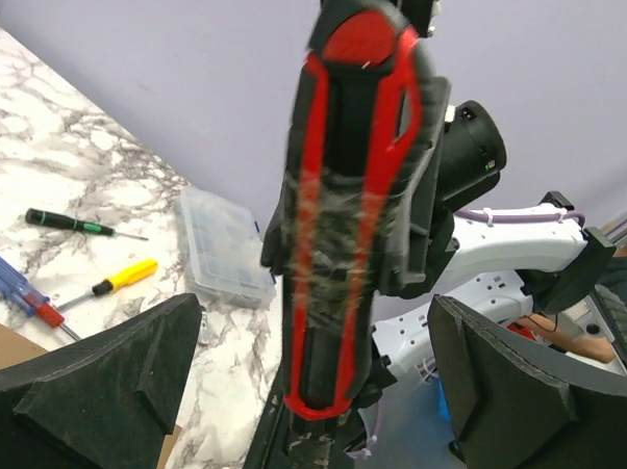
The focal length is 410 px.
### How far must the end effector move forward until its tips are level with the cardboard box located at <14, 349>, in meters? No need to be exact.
Approx. 0.06 m

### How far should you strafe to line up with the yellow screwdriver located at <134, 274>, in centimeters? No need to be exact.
24 cm to the left

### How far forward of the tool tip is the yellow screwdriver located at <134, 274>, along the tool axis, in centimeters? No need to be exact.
Approx. 23 cm

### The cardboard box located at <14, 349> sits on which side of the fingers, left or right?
Left

